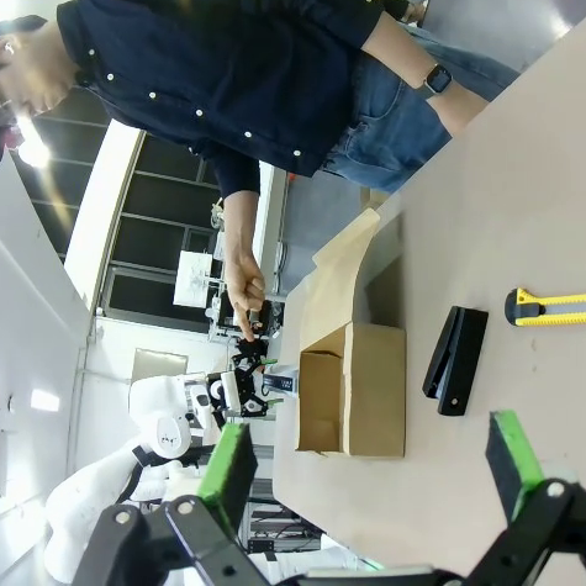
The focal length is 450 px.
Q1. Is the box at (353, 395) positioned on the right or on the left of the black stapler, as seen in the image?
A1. left

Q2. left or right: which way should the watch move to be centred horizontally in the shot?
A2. left

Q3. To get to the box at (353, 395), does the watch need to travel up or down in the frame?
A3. down

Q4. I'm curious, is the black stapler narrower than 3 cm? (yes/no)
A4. no

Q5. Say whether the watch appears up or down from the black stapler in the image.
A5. up

